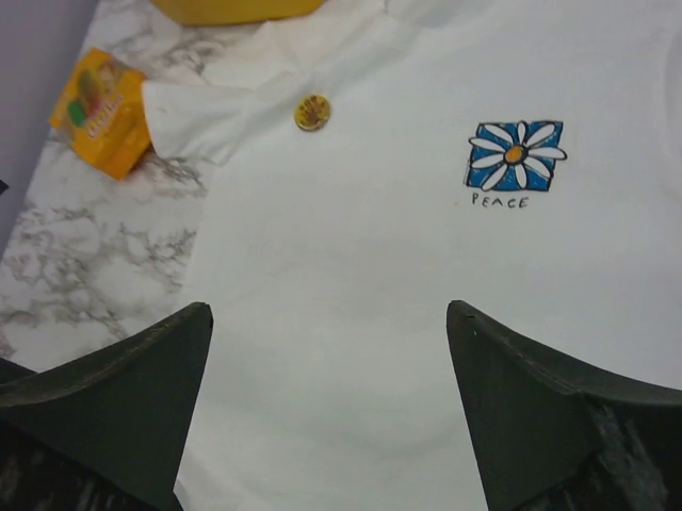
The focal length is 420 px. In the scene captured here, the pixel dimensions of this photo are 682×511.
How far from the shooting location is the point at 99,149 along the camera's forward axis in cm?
53.5

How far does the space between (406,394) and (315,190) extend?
23.1 centimetres

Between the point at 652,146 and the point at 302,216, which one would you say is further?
the point at 302,216

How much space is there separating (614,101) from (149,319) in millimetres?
538

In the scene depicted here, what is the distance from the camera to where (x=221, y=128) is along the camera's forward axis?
51.8 cm

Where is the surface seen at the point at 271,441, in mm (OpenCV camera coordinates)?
(-71, 178, 405)

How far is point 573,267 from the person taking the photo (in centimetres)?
34.2

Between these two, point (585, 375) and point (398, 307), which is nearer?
point (585, 375)

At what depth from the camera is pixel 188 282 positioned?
49.6 cm

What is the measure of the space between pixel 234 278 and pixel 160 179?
0.201 m

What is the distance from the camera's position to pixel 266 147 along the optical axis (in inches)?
19.77

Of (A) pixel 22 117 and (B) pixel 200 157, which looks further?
(A) pixel 22 117

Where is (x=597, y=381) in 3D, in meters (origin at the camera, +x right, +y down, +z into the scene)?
(0.047, 0.023, 0.077)

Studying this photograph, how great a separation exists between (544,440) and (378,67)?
46.4cm

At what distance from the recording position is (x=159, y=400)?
4.26 inches

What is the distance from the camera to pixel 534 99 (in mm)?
391

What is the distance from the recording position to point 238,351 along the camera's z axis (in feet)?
1.461
